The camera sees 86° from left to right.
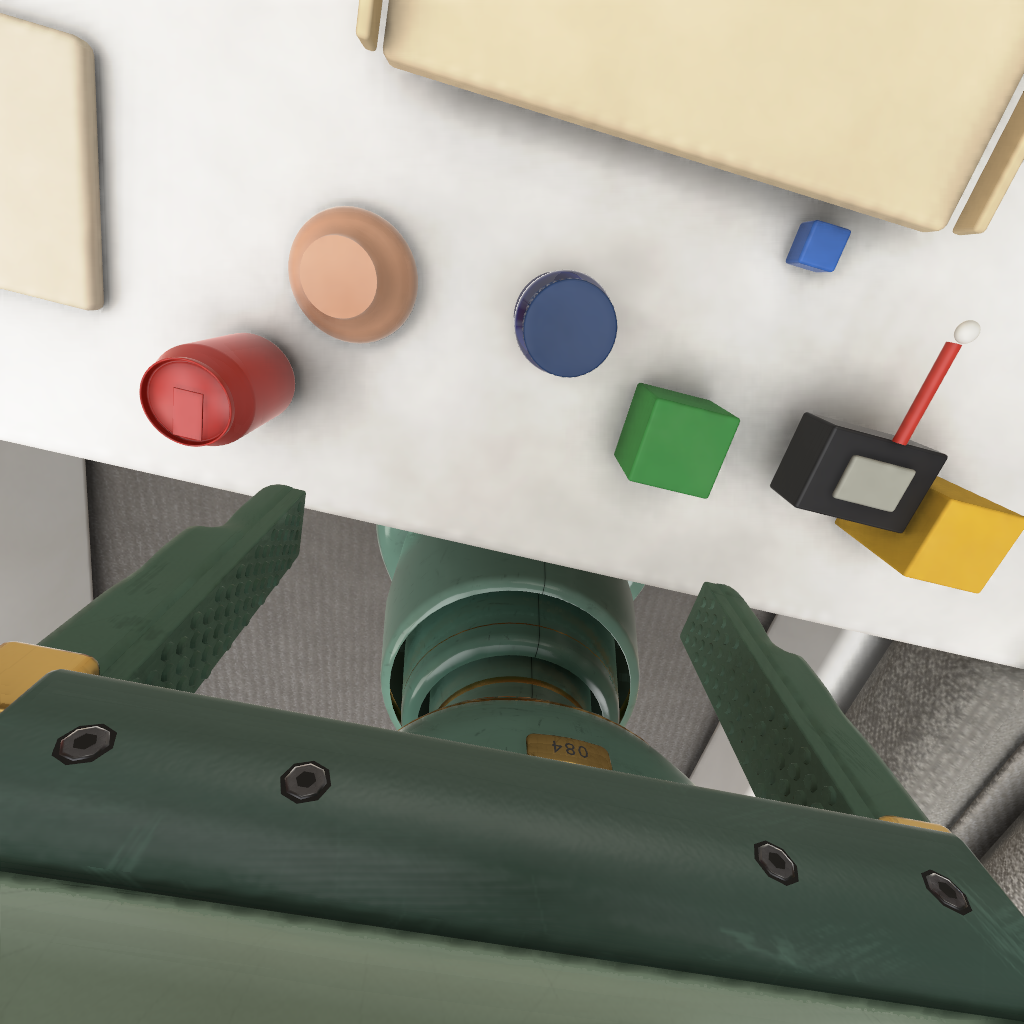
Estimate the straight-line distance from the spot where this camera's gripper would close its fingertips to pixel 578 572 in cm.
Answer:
49.1

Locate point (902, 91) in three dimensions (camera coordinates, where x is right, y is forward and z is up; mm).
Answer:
(175, 244, 189)

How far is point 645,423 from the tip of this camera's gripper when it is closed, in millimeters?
185

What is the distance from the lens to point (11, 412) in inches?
13.70

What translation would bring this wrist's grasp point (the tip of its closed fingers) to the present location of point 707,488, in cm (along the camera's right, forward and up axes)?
(11.6, 16.5, 2.9)

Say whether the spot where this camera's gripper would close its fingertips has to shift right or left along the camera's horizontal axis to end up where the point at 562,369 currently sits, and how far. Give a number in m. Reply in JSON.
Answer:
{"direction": "right", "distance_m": 0.026}

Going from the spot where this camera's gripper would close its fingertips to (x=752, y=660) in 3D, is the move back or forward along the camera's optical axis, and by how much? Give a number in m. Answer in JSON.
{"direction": "back", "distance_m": 0.029}

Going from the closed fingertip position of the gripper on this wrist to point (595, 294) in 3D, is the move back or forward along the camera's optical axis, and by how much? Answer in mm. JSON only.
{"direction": "forward", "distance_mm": 96}

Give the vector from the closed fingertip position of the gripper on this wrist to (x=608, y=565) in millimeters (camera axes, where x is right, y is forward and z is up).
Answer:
(72, 243, -23)

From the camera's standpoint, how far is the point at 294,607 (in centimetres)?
122.8

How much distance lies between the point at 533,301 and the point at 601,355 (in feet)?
0.13

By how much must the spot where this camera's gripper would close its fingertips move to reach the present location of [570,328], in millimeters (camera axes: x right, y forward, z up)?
(29, 101, 101)

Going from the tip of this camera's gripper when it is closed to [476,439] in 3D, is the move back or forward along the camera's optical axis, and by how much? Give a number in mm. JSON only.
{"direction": "forward", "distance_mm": 205}

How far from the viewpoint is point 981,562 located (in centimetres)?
30.9

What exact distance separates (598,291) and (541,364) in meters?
0.04

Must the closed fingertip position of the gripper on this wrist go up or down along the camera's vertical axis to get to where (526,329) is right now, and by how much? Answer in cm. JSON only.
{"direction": "up", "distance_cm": 10.0}

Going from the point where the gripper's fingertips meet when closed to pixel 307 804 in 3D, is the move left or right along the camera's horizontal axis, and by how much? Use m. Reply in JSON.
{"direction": "left", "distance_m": 0.017}

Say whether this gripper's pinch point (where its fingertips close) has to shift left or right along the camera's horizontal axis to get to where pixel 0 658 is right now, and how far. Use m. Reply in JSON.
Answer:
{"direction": "left", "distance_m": 0.062}

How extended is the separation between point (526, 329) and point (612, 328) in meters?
0.04

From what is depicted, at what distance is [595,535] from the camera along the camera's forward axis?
38.5 centimetres
